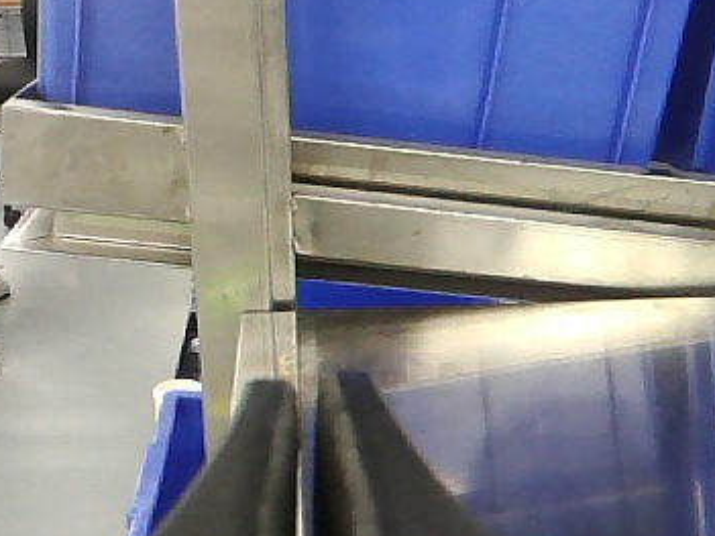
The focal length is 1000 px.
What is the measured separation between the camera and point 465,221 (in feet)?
2.154

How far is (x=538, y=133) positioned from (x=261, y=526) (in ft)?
2.195

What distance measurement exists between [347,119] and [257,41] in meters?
0.140

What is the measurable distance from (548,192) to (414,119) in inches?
4.31

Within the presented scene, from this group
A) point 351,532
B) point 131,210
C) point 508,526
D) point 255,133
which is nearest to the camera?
point 351,532

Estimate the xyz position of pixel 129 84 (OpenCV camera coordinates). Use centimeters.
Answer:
(-16.1, -12.9, 69.8)

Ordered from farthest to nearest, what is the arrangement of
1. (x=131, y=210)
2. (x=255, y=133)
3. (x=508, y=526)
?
(x=131, y=210) → (x=255, y=133) → (x=508, y=526)

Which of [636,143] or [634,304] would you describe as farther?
[636,143]

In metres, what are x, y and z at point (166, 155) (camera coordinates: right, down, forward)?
(-0.128, -0.074, 0.662)

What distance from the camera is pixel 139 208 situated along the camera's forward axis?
26.69 inches

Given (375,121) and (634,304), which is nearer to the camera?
(634,304)

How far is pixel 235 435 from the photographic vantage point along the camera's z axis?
107 mm

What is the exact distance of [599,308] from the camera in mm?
645

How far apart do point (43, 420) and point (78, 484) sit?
10.10 inches

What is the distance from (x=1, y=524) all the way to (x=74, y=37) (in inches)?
50.59

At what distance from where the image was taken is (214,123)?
1.994ft

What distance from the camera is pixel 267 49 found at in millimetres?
596

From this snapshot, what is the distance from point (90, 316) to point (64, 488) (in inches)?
29.35

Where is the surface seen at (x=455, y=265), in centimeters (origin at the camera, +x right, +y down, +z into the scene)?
(6.4, -0.1, 66.4)

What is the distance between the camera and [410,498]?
0.301 feet

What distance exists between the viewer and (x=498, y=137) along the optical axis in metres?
0.732

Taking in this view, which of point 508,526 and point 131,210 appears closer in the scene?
point 508,526

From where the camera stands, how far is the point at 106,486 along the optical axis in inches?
72.94
